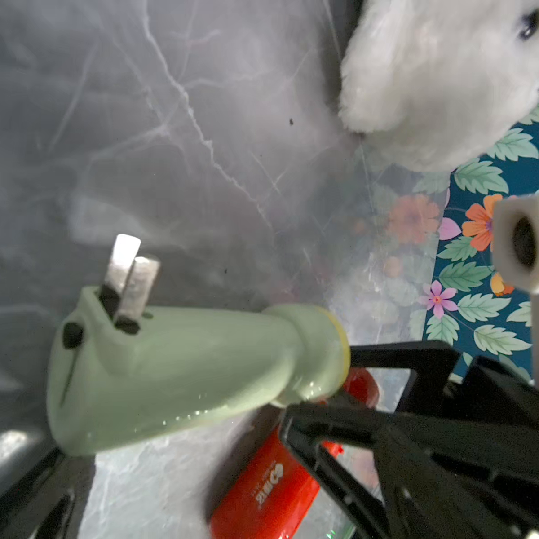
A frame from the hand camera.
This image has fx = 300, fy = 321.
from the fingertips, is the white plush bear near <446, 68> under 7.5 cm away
no
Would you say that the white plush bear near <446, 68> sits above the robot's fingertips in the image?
yes
